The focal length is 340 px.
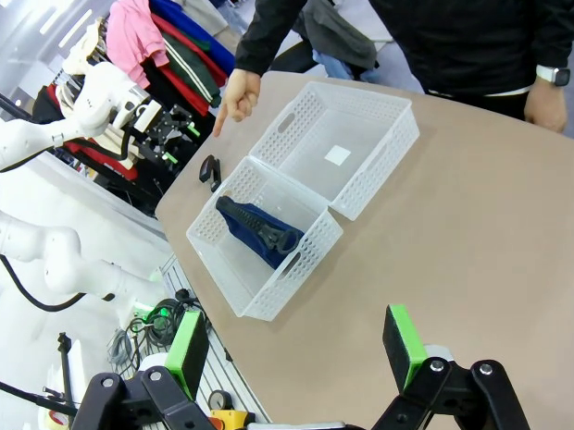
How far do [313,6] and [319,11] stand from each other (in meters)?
0.051

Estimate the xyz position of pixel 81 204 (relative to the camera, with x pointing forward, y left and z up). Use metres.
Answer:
(1.736, 1.221, 0.065)

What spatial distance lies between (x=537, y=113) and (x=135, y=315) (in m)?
1.137

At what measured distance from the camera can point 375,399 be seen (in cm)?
36.8

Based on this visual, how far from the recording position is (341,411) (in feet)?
1.263

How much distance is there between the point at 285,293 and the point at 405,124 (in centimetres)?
32.7

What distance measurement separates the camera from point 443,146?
1.624ft

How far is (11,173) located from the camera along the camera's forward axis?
1417 mm

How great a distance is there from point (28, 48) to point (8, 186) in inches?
158.39

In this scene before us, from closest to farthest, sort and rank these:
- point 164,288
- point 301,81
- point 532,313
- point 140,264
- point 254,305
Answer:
point 532,313 < point 254,305 < point 301,81 < point 164,288 < point 140,264

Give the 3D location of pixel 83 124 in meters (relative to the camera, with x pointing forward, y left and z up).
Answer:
(0.728, 0.518, 0.233)

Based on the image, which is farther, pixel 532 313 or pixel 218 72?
pixel 218 72

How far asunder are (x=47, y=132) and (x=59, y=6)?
16.009ft

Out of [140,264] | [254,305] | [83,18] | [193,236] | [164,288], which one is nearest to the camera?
[254,305]

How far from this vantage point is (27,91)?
399.5 centimetres

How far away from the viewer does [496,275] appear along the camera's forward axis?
13.89 inches

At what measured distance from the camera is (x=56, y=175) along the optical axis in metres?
1.709

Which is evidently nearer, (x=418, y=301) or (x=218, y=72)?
(x=418, y=301)

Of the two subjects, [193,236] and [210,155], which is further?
[210,155]

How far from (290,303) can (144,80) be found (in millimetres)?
1686

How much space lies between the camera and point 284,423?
0.423m

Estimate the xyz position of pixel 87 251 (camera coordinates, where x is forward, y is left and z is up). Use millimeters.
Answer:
(1816, 1232, -223)

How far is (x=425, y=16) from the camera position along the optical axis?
1.552ft
